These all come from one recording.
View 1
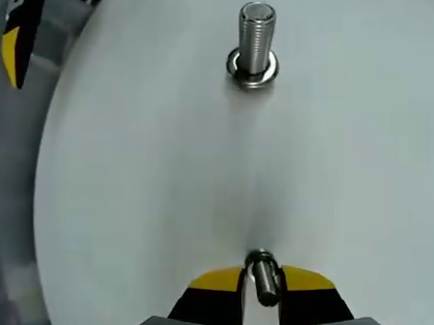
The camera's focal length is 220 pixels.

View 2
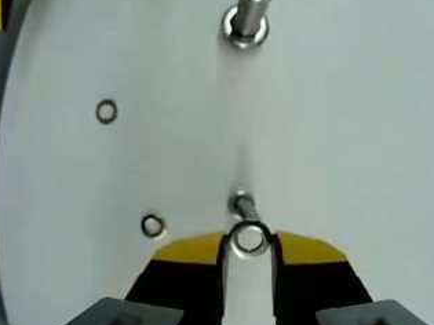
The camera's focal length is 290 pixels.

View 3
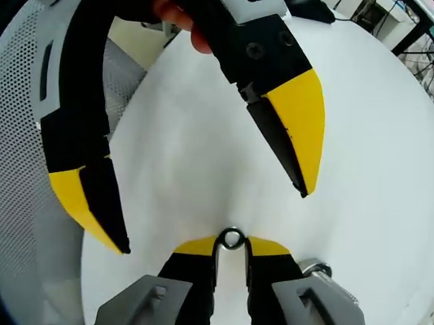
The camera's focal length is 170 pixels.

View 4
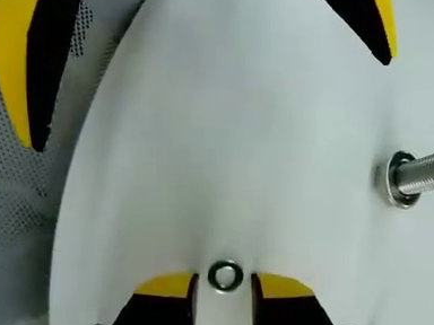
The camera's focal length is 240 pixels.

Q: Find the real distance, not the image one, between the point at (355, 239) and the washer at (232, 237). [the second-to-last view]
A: It's about 0.123 m.
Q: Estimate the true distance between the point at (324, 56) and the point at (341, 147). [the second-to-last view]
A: 0.112 m or so.
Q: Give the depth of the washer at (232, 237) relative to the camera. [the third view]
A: Estimated at 0.120 m.
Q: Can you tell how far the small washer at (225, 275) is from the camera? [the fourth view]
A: 0.123 m.
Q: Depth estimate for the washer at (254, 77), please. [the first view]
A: I'd estimate 0.138 m.
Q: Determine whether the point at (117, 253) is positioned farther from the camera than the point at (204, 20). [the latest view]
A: no
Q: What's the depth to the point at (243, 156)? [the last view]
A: Its depth is about 0.137 m.
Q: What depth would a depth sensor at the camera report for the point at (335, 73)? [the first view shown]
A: Looks like 0.149 m.
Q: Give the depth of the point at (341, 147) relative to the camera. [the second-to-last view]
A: Roughly 0.127 m from the viewpoint.
